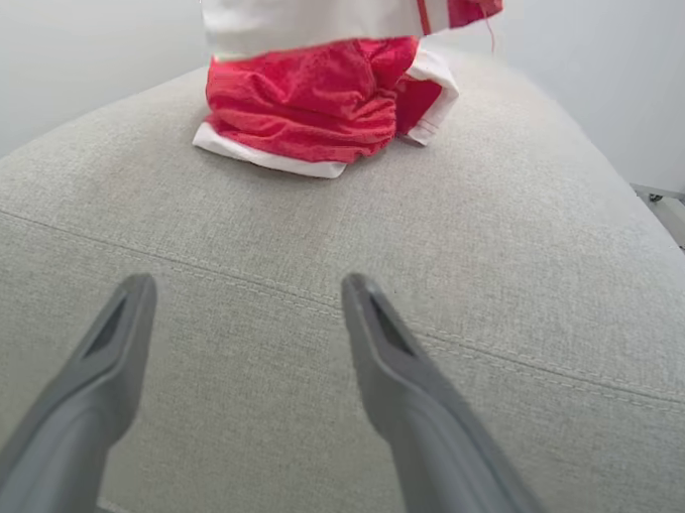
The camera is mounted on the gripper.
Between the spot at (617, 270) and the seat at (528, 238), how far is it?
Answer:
52 mm.
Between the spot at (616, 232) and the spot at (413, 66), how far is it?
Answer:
175 mm.
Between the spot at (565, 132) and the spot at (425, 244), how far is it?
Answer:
321 mm.
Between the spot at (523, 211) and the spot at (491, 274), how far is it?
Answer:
78 mm.
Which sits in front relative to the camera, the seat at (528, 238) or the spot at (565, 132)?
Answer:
The seat at (528, 238).
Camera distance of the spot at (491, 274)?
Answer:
287 mm.
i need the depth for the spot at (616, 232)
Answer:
349 mm.
